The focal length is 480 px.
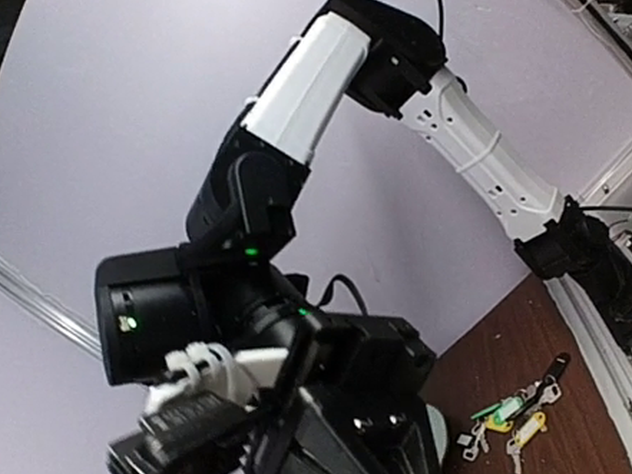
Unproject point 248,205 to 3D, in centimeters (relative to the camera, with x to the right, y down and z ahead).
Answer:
(-3.8, -1.8, 27.0)

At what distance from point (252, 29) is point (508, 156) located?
405mm

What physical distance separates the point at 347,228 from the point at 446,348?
0.29 m

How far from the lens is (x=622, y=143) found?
0.64m

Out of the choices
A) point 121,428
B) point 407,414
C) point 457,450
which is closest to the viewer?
point 407,414

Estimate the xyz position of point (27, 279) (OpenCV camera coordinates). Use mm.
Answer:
(-617, 78, 906)

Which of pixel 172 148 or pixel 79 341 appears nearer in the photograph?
pixel 172 148

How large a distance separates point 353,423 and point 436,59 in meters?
0.36

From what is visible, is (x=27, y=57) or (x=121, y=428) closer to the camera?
(x=27, y=57)

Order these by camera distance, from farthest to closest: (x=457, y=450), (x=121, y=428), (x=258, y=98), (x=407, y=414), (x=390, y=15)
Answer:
(x=121, y=428) > (x=457, y=450) > (x=390, y=15) > (x=258, y=98) > (x=407, y=414)

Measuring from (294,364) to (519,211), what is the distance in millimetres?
344

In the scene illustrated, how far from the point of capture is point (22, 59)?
69.5 cm

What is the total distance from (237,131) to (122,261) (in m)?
0.11

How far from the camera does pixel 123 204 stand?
79.8cm

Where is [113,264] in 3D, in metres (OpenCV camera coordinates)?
(-0.111, 0.013, 0.248)

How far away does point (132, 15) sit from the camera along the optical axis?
2.138ft

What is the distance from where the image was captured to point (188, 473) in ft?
0.49

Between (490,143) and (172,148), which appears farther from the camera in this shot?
(172,148)

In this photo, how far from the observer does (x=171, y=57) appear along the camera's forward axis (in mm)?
677

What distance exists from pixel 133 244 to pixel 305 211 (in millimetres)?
331

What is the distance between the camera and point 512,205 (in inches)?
18.13

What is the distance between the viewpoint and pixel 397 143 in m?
0.67

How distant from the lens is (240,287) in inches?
10.92
